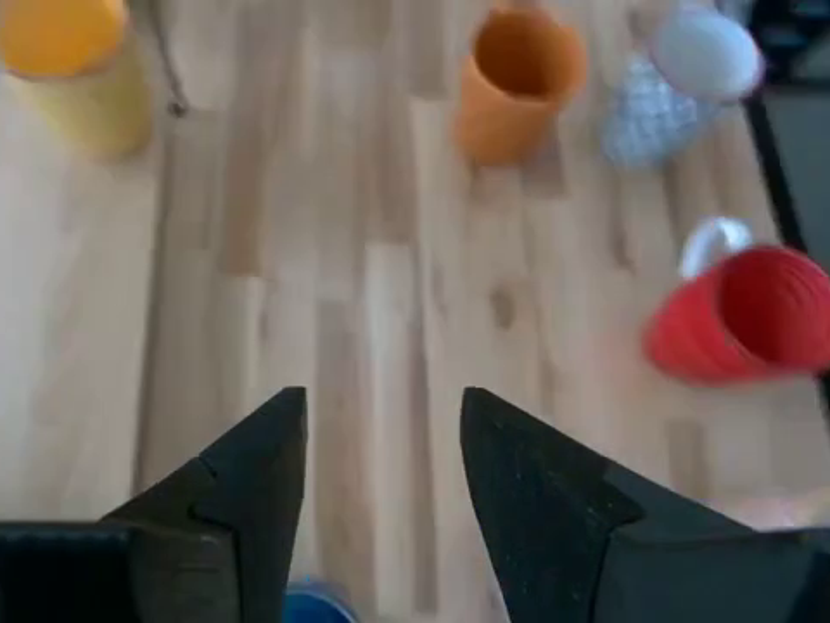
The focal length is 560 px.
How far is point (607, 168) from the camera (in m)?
0.495
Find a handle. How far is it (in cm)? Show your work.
Location: (723, 231)
Opposite edges: (681, 259), (744, 223)
Size in pixels = √((744 - 681)² + (259 - 223)²) = 73 px
Real size ≈ 5.3 cm
Distance = focal length × real size / size in pixels = 560 × 5.3 / 73 = 40.7 cm
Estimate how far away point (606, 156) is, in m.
0.500
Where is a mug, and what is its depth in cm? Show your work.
Location: (754, 321)
Opposite edges: (725, 381), (790, 249)
Size in pixels = √((790 - 725)² + (381 - 249)²) = 147 px
Real size ≈ 9.7 cm
Distance = focal length × real size / size in pixels = 560 × 9.7 / 147 = 37.0 cm
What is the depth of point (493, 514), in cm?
9.0
